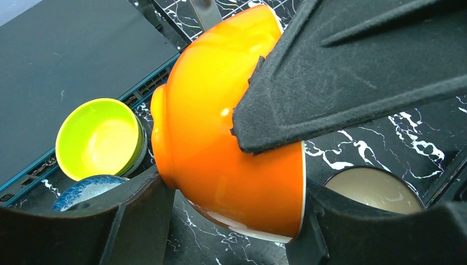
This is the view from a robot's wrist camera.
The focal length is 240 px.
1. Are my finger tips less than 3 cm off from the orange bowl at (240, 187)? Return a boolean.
false
